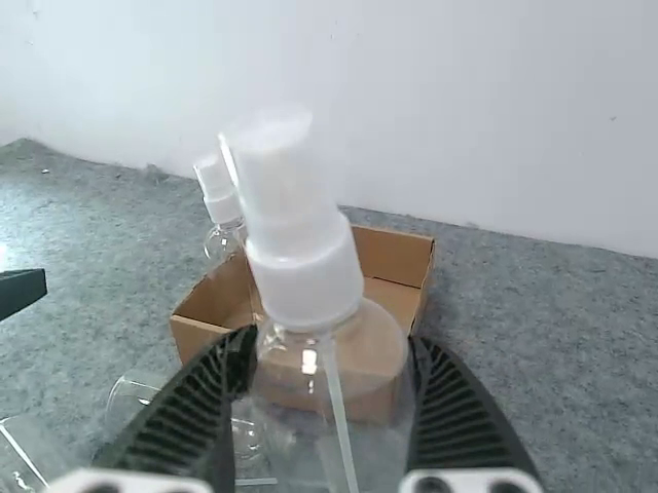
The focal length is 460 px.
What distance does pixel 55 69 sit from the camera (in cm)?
60.8

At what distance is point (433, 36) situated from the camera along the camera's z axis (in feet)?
1.426

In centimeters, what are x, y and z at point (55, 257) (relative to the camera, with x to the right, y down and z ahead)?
(-28.7, 1.0, 46.9)

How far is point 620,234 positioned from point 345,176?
0.297m

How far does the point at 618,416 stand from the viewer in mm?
314

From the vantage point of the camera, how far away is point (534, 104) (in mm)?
436

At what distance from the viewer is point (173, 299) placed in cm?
41.4

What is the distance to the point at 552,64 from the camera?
41.4 cm

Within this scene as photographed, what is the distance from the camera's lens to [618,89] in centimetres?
40.7

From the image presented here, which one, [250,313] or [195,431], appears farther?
[250,313]

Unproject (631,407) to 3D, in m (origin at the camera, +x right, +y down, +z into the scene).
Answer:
(0.202, 0.110, 0.320)

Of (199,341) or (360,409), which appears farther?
(199,341)

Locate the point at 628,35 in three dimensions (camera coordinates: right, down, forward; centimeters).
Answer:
(24.0, -17.6, 38.3)

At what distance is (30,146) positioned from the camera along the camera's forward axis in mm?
685

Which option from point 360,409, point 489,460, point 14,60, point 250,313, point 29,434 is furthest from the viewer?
point 14,60

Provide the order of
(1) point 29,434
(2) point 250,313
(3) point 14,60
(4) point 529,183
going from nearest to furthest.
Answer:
(1) point 29,434
(2) point 250,313
(4) point 529,183
(3) point 14,60

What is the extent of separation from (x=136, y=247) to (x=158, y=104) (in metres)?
0.205

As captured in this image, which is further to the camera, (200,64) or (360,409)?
(200,64)

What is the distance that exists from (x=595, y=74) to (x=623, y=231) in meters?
0.163

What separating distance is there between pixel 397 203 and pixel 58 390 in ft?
1.228

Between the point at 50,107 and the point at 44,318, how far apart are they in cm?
39.4

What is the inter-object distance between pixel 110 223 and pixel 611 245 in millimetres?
543

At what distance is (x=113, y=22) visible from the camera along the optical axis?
0.541m
